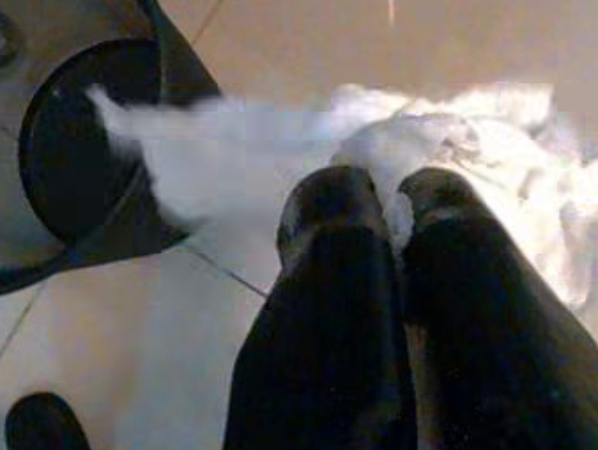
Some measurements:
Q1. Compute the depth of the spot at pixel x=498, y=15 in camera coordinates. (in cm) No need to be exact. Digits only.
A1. 66

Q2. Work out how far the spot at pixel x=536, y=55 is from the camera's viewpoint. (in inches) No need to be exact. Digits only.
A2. 26

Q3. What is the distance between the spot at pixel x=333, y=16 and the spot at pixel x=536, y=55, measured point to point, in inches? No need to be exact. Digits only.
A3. 8

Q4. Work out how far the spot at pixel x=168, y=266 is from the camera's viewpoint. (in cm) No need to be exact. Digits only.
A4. 69

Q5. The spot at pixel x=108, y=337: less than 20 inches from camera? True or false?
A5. False.

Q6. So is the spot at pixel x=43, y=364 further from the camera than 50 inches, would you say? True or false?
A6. False.

